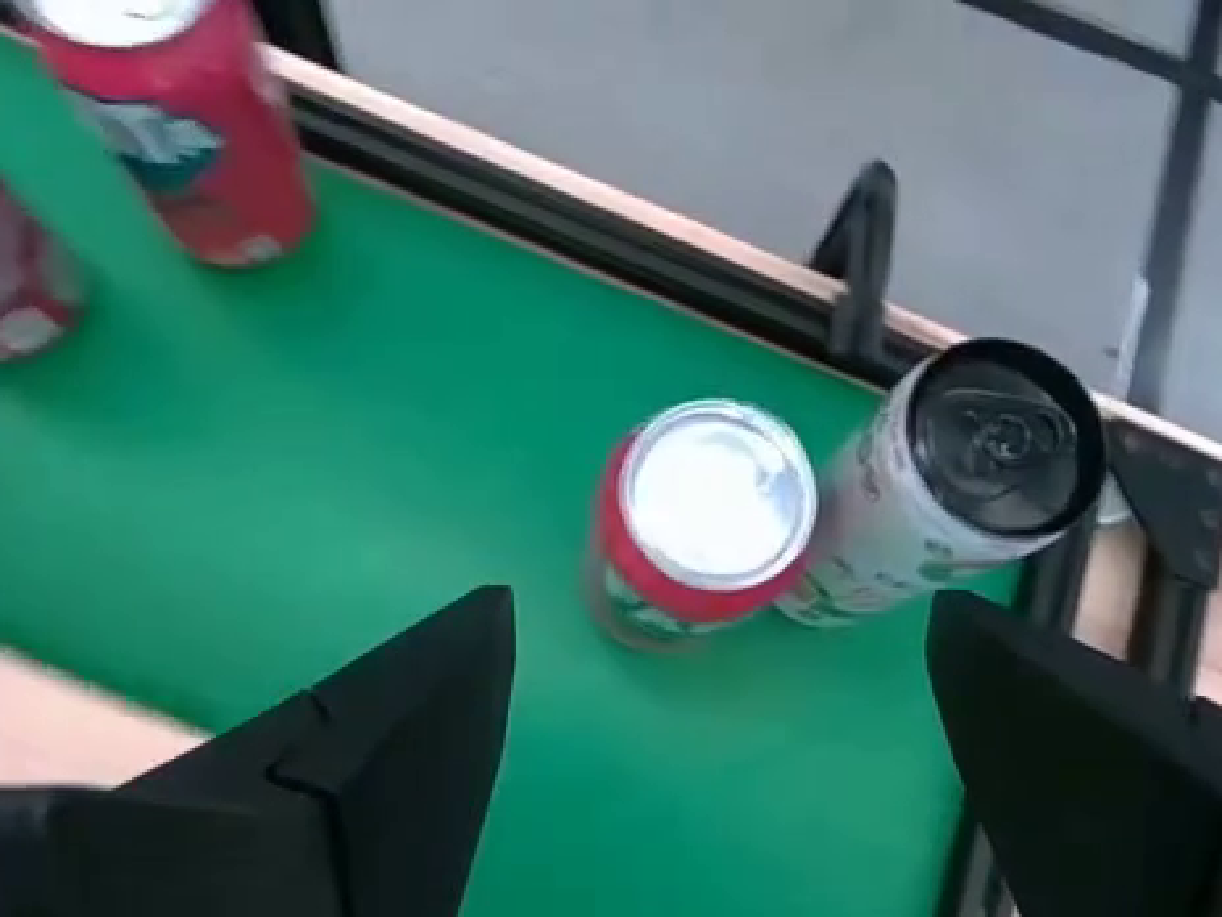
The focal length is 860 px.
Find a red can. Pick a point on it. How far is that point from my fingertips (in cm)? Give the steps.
Where the fingertips would meet: at (733, 628), depth: about 10.9 cm
Red can: at (159, 67), depth: about 26.6 cm
Ahead = object depth - fingertip depth = 26.6 - 10.9 = 15.7 cm
Right of the fingertips: about -16.5 cm
Down from the fingertips: about -14.9 cm
Total distance = sqrt(ahead^2 + right^2 + down^2) = sqrt(15.7^2 + (-16.5)^2 + (-14.9)^2) = 27.2 cm
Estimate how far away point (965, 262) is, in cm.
144.2
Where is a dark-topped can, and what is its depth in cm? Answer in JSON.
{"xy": [967, 475], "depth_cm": 21.7}
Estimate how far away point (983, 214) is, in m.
1.478
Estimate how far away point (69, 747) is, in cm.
26.7
